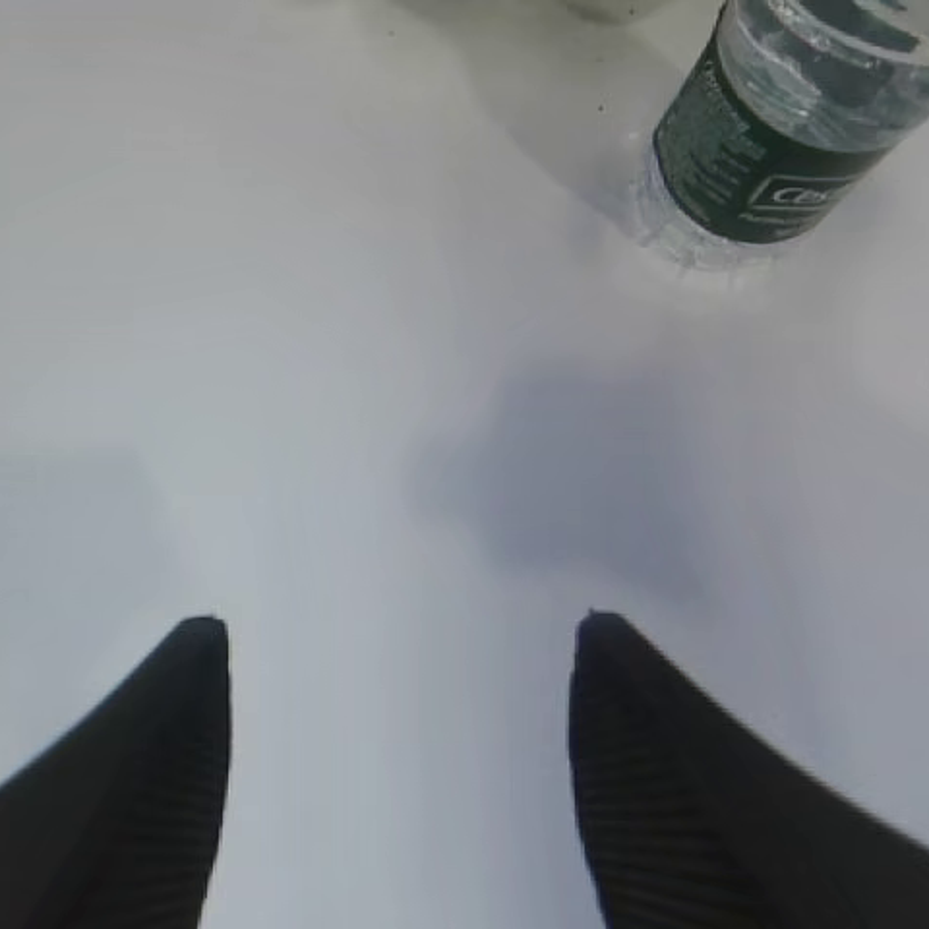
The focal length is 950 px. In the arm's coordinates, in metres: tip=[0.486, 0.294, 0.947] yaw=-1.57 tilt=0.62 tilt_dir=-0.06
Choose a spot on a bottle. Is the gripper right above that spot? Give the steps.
Bottle: at (800, 95)
Where the gripper would land: (365, 679)
Offset right in the picture ~ 0.103 m
Offset up in the picture ~ 0.143 m
Picture right, in the arm's axes = (cos(yaw), sin(yaw)) = (cos(-1.57), sin(-1.57)) = (0.001, -1.000)
Picture up, in the arm's axes = (-sin(yaw), cos(yaw)) = (1.000, 0.001)
Move = offset right * picture right + offset up * picture up = 0.103 * (0.001, -1.000) + 0.143 * (1.000, 0.001) = (0.143, -0.103) m
Target = tip + move = (0.486, 0.294) + (0.143, -0.103) = (0.629, 0.191) m
Length of the move = sqrt(0.143**2 + (-0.103)**2) = 0.176 m
Lined up (within 0.02 m)? 0.176 >= 0.02, so no
